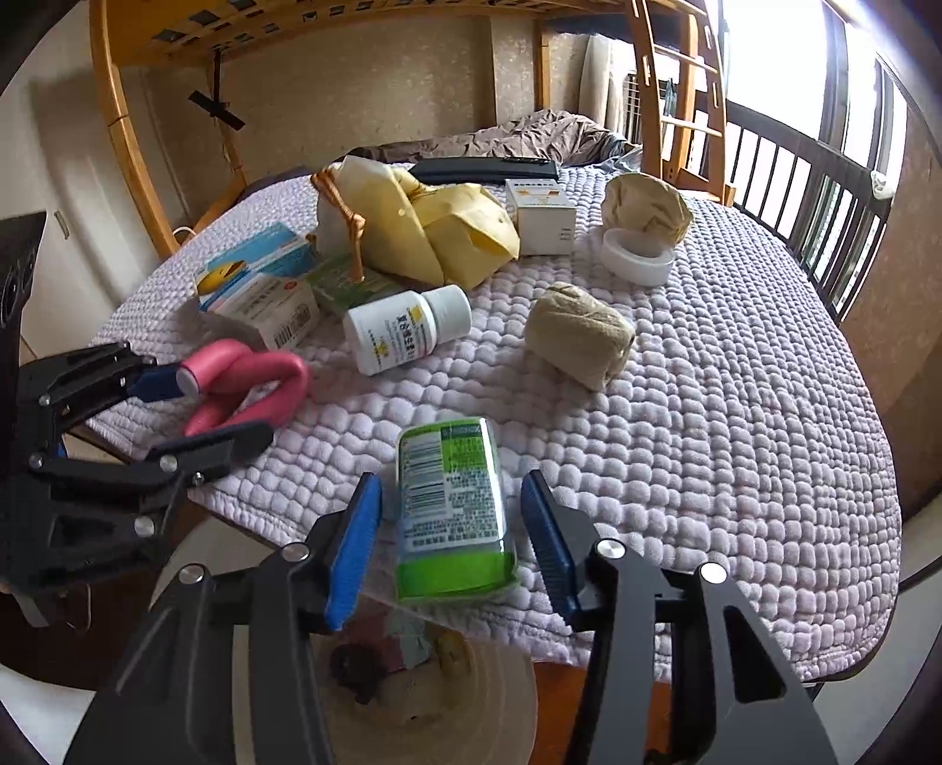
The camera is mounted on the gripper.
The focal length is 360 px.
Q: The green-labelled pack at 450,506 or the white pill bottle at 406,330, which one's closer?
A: The green-labelled pack.
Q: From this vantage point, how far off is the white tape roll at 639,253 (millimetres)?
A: Roughly 195 mm.
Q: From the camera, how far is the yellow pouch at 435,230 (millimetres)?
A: Roughly 166 mm.
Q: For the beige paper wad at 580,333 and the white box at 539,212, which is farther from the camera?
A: The white box.
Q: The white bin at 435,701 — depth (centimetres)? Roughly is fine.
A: Roughly 29 cm.
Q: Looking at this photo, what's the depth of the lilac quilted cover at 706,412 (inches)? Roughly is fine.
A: Roughly 5 in.
